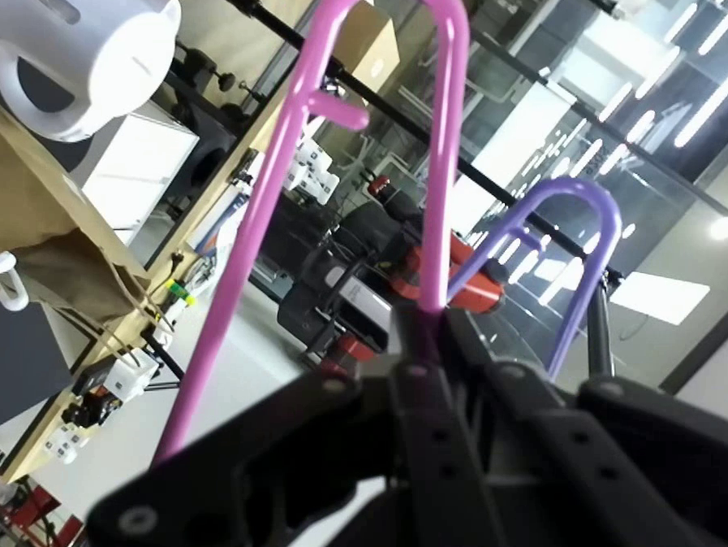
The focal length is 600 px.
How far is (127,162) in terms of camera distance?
1.474 meters

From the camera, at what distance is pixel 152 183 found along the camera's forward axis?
1669mm

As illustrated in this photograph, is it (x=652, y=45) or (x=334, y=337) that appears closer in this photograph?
(x=334, y=337)

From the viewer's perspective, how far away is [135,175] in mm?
1556

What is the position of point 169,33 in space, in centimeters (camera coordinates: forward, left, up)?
(63.7, 21.2, 26.0)

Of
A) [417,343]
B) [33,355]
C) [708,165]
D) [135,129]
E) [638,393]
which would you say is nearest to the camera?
[638,393]

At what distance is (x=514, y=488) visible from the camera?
0.318ft

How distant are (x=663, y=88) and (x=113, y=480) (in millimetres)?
3961

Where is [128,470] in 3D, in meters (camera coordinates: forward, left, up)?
(2.319, 0.945, -0.789)

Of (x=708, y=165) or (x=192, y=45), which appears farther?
(x=708, y=165)

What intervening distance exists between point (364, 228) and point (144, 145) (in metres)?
1.181

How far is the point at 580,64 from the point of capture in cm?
454.3

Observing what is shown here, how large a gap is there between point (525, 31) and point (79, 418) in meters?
4.379

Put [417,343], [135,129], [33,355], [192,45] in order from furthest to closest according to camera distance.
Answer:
[192,45]
[135,129]
[33,355]
[417,343]

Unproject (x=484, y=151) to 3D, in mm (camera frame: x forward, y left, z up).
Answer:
(3211, -630, 644)

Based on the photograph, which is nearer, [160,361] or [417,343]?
[417,343]

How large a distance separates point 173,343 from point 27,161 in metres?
1.857

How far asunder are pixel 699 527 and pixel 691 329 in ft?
12.043

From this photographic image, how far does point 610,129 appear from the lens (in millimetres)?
3753

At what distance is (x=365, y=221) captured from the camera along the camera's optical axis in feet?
8.306

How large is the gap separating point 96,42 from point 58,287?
324mm

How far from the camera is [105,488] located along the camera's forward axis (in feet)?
7.662

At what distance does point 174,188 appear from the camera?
198.2 centimetres
